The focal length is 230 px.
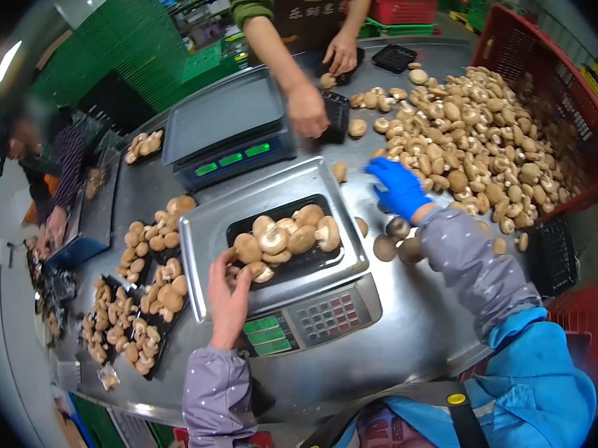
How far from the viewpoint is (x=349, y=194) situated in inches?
20.72

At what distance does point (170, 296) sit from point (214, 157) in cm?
35.8

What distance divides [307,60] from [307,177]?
54.4 cm

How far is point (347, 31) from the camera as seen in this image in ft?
1.667

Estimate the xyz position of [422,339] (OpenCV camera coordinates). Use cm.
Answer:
(27.3, 25.5, 41.1)

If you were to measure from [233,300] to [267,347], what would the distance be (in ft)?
0.576

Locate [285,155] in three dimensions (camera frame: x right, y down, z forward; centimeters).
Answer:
(-3.5, -17.6, 57.8)

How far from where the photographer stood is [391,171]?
0.356 m

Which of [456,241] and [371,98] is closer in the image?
[456,241]

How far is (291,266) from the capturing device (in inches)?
15.37

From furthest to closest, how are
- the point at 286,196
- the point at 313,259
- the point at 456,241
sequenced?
the point at 286,196 → the point at 313,259 → the point at 456,241

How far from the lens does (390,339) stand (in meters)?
0.418

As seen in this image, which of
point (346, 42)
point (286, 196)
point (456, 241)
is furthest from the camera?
point (346, 42)

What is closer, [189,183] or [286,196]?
[286,196]

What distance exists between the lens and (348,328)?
401mm

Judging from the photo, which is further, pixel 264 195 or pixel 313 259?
pixel 264 195

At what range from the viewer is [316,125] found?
0.475 meters

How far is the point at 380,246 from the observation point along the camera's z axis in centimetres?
45.7

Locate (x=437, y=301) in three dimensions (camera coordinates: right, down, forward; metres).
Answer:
(0.299, 0.167, 0.414)

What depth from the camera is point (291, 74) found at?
423mm

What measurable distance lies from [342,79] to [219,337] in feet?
2.489

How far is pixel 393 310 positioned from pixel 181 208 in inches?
22.08

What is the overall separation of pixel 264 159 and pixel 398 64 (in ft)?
2.003
